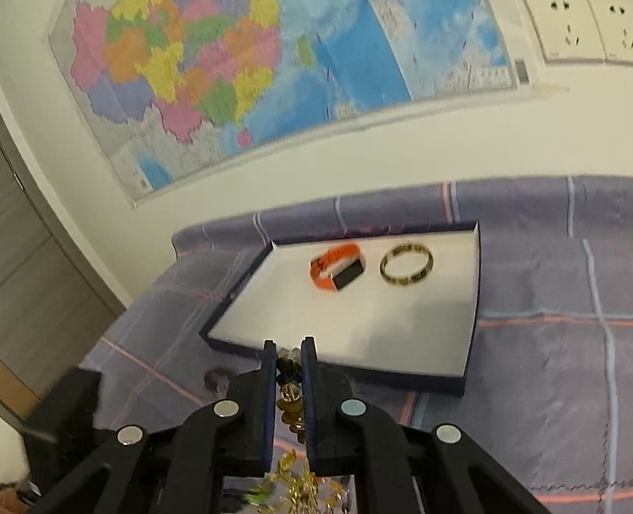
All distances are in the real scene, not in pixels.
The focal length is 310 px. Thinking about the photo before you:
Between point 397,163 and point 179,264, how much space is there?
1.560 ft

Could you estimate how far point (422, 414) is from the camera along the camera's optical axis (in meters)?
0.201

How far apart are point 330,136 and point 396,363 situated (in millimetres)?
310

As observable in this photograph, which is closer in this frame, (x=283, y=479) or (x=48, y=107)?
(x=283, y=479)

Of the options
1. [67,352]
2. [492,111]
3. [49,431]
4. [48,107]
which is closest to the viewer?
[49,431]

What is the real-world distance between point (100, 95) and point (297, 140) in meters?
0.538

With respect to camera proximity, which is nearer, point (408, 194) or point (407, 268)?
point (407, 268)

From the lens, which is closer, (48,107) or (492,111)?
(492,111)

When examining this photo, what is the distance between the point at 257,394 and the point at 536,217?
1.247 feet

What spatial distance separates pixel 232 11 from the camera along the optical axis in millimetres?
322

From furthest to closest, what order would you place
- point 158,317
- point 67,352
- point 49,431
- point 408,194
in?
point 67,352 > point 158,317 > point 408,194 > point 49,431

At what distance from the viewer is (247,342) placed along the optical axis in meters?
0.343

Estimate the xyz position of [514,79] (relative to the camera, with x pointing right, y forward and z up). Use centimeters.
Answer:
(22.6, 25.1, 20.0)

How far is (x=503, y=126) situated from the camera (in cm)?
29.4

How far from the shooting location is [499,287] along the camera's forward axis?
0.259 meters

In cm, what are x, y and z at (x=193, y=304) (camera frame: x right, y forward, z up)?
(-19.4, 45.9, -7.4)

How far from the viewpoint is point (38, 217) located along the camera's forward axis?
1003 mm

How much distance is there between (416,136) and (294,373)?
1.125 feet

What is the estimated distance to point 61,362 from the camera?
105.2 cm

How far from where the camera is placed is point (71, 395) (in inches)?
5.23

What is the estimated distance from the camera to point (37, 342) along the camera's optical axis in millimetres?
963

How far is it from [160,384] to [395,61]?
49.4 centimetres

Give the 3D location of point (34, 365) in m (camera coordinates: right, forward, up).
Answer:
(-1.313, 0.930, -0.496)
